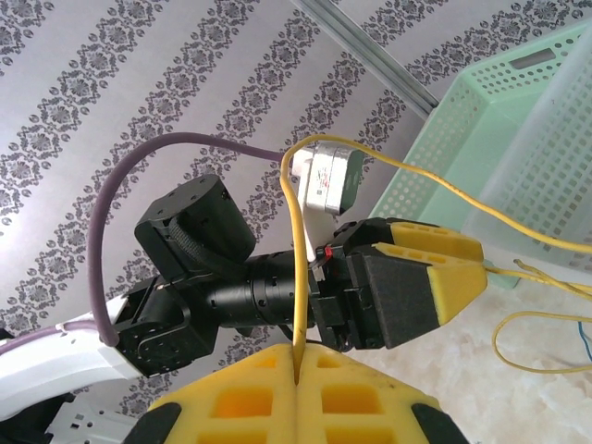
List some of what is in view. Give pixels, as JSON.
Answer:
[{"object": "yellow cable", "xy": [299, 274]}]

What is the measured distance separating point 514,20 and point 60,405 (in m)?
0.822

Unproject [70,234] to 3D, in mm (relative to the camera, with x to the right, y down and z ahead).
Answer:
(-416, 16, 665)

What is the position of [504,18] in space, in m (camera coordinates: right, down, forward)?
(0.335, -0.334, 0.578)

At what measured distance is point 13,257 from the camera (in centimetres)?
64.0

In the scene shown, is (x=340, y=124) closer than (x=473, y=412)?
No

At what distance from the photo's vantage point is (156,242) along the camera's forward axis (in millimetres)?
247

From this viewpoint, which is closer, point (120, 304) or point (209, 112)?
point (120, 304)

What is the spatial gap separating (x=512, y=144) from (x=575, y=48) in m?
0.121

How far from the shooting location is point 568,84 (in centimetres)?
37.3

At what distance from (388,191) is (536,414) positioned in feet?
1.222

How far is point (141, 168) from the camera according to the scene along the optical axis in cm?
69.5

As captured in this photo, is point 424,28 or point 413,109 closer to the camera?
point 424,28

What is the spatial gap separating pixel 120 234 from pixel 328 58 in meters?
0.570

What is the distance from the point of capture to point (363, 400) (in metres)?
0.071

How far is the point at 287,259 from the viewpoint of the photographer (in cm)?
26.3

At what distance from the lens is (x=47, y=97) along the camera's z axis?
2.087 ft

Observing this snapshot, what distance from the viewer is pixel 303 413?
61 millimetres
